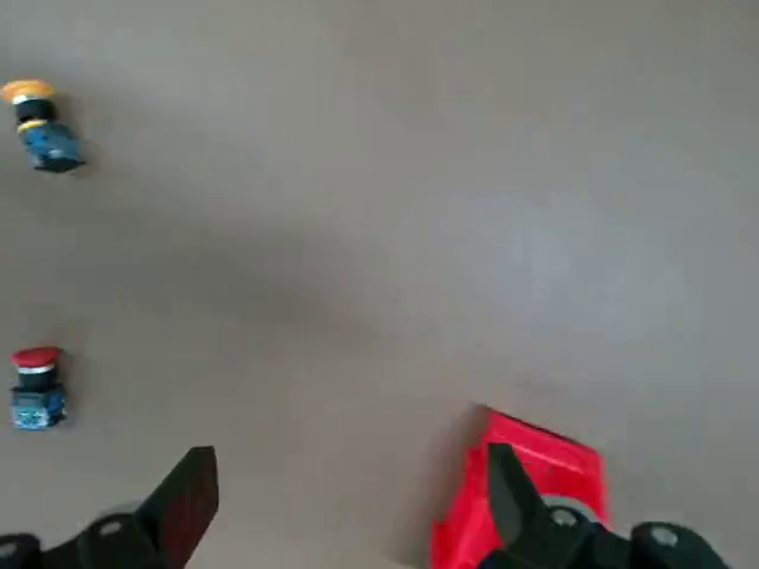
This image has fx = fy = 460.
Input: Sideways, where's the red box at x=563, y=470 compared to the fingertips?
A. 182 mm to the right B. 182 mm to the left
Output: A
Input: Up or down in the image to point at the red box at x=563, y=470?
A. up B. down
Output: B
Input: In the approach direction, what's the distance between the fingertips and the red box at x=563, y=470?
A. 264 mm B. 136 mm C. 513 mm D. 996 mm
Output: A
